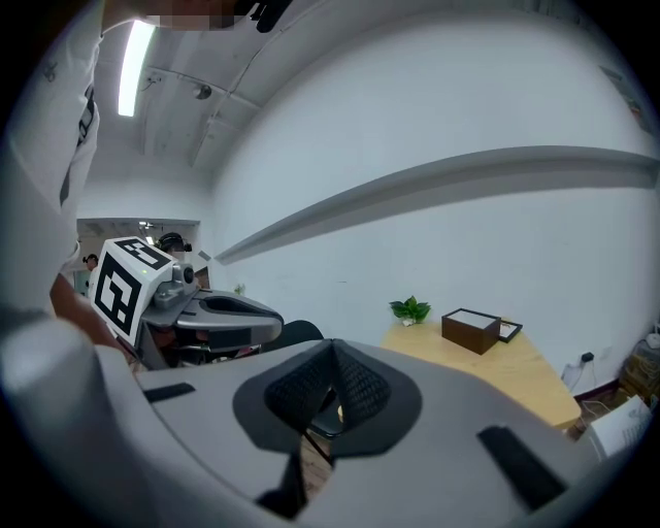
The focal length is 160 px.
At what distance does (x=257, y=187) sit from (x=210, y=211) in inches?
69.20

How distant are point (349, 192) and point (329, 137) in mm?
423

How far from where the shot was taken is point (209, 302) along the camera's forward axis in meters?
0.150

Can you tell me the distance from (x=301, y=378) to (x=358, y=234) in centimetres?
92.2

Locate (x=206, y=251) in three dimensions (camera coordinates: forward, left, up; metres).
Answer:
(2.215, 2.134, 0.196)

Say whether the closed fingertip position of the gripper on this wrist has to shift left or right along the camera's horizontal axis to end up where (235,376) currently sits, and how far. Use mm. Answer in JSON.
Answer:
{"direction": "left", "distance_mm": 35}

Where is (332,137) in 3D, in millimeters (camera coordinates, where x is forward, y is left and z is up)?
(824, 2, 785)

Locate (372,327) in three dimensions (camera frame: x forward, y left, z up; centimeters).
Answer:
(92.4, -25.1, -40.8)

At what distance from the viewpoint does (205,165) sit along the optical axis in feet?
7.016

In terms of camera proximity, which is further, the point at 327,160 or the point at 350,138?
the point at 327,160

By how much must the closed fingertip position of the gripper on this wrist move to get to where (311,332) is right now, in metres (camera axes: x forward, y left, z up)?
(0.881, 0.133, -0.416)

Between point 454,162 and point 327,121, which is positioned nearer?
point 454,162

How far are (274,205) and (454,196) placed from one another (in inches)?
47.41

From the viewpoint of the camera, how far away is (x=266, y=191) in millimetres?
1234

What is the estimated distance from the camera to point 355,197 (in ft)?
2.933

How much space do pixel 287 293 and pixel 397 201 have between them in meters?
1.145

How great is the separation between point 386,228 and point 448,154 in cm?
48.4

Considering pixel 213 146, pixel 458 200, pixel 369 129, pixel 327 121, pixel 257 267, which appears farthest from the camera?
pixel 213 146

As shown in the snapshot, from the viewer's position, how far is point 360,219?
36.68 inches

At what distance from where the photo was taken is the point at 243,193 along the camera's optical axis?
1.501 m

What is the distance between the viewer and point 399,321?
81.2cm

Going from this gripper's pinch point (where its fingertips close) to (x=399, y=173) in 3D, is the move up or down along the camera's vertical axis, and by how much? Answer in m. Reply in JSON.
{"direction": "up", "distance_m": 0.477}

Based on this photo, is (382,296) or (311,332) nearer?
(382,296)

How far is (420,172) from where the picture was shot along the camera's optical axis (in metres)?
0.636

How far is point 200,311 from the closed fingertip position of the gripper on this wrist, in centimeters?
12.3

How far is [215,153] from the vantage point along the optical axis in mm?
1941

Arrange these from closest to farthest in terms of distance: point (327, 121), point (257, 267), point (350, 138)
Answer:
point (350, 138) → point (327, 121) → point (257, 267)
